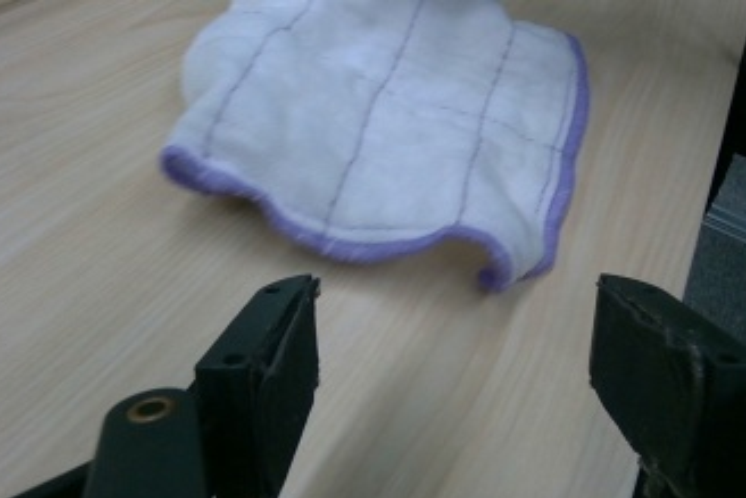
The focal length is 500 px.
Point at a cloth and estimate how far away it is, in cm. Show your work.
Location: (385, 117)
Endpoints: (182, 84), (573, 161)
Span in the image = sqrt((573 - 182)^2 + (161 - 84)^2) = 399 px
True span: about 15.9 cm
Depth = focal length * true span / span in the image = 500 * 15.9 / 399 = 19.9 cm
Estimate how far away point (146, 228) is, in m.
0.161
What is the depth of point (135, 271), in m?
0.151
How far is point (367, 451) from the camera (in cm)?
13.0
